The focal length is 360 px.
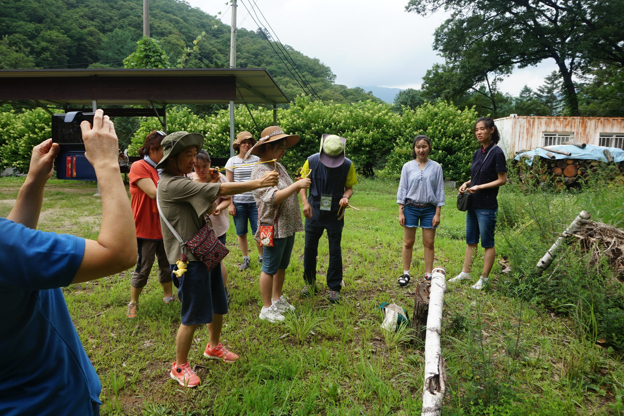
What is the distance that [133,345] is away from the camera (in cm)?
348

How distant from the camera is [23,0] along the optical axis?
123 ft

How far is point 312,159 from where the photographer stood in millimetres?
4441

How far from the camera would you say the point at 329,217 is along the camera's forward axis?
4.31m

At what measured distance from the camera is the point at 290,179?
4016 mm

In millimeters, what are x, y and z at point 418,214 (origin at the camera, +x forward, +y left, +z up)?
(4809, -1437, -90)

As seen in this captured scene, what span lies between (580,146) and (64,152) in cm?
1575

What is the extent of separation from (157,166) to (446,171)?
51.1 feet

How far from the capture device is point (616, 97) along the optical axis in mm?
28219

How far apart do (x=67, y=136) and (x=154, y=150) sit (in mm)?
2532

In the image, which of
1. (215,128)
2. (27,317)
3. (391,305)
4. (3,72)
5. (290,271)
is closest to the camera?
(27,317)

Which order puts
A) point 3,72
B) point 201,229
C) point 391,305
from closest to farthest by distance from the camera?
point 201,229
point 391,305
point 3,72

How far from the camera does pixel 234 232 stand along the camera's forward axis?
7.71 metres

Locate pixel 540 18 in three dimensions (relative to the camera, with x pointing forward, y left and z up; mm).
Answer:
(26281, -16825, 13941)

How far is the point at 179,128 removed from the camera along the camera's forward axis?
52.0 feet

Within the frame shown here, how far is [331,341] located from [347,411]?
97 centimetres

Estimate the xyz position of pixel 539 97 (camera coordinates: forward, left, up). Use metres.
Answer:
(63.53, -40.35, 19.68)

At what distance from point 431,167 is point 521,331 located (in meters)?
2.24

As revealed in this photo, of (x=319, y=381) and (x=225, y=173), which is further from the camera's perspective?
(x=225, y=173)

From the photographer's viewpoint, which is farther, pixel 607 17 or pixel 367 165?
pixel 607 17

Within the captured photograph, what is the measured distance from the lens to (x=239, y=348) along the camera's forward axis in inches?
133

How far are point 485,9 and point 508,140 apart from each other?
14.9 meters
